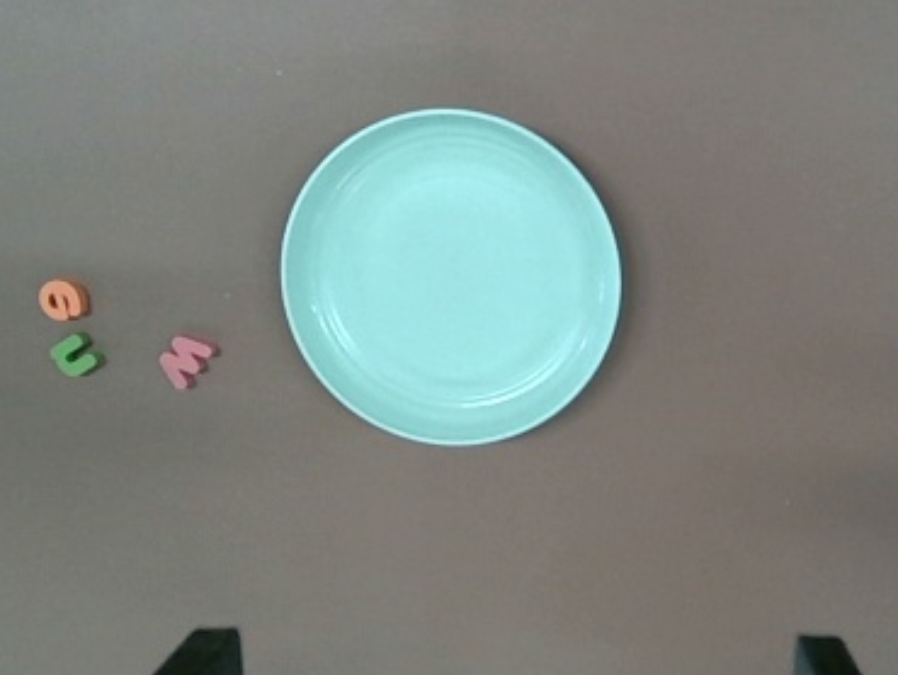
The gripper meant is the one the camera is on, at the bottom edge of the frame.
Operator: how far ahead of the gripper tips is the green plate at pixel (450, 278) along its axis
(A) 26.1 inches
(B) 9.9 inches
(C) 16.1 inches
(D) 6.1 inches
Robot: C
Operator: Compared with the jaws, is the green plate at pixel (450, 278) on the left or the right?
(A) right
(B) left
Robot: B
